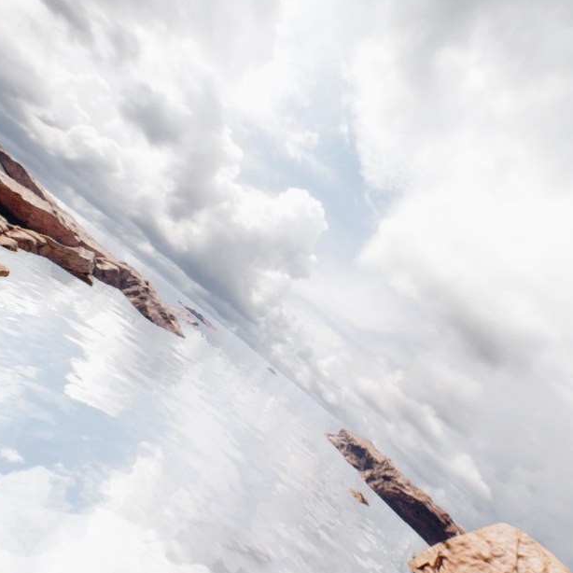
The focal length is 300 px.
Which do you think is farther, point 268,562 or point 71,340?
point 71,340

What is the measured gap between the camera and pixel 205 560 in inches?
1370

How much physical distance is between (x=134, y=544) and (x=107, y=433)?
17.0 metres

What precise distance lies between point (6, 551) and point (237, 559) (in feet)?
88.6

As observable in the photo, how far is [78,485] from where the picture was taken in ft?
104

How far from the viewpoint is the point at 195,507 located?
138ft

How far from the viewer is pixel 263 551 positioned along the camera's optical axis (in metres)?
44.0

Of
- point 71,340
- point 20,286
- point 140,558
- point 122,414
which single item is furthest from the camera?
point 20,286

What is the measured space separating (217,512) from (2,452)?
29.2 m

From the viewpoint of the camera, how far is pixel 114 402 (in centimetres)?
5124

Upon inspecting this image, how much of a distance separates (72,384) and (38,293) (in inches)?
1418

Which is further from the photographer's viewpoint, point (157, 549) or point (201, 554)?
point (201, 554)

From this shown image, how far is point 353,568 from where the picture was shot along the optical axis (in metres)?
59.0

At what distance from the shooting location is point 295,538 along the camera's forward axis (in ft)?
176

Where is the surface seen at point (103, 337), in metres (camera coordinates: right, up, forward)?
(-45.75, -12.86, 74.39)

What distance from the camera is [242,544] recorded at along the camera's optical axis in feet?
137

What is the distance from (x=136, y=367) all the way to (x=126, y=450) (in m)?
33.3

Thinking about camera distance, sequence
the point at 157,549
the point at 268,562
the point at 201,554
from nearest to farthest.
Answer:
the point at 157,549
the point at 201,554
the point at 268,562

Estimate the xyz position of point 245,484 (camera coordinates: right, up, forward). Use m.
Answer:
(-8.00, -39.23, 58.54)

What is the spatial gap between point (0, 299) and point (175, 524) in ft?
168

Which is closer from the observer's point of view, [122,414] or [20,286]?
[122,414]

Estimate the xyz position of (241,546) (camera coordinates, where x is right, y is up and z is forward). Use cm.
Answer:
(-632, -3641, 4141)

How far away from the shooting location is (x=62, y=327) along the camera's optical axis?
63.1 metres
